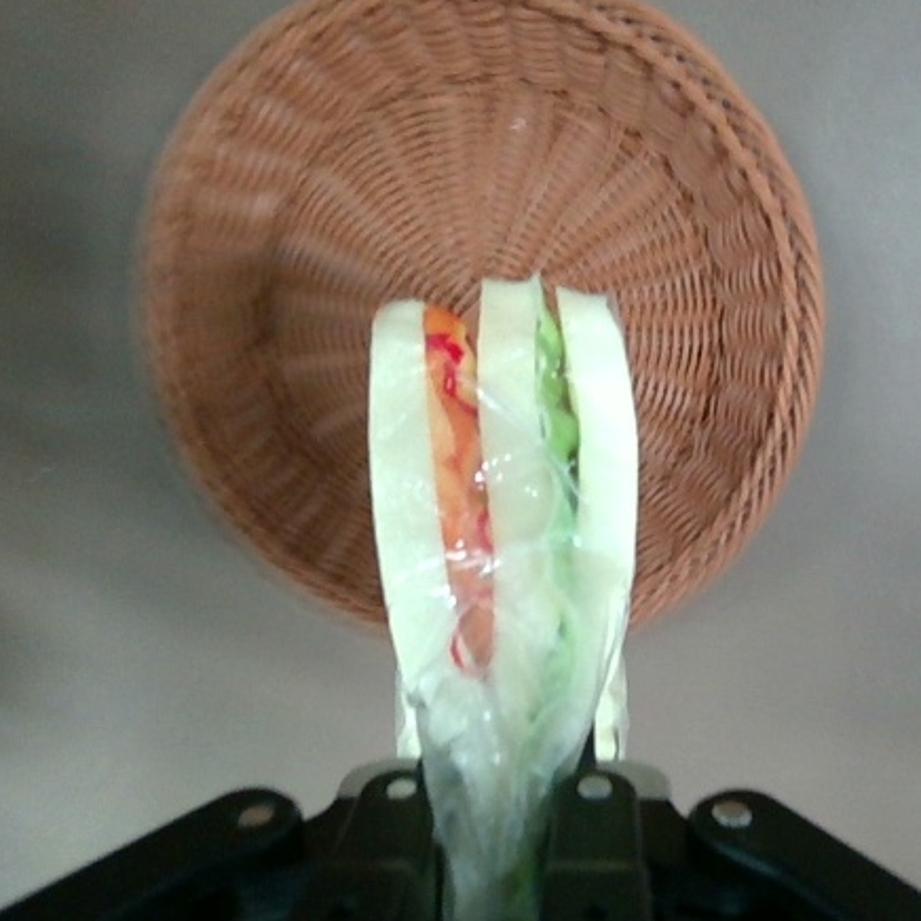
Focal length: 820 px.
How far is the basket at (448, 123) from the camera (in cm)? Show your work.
Real size ≈ 28.3 cm
Opposite edges: (146, 290), (820, 290)
Apparent size = 820 - 146 = 674 px
Depth = focal length * real size / apparent size = 820 * 28.3 / 674 = 34.4 cm
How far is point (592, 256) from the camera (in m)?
0.37
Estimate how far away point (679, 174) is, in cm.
35.3
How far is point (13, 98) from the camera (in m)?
0.39
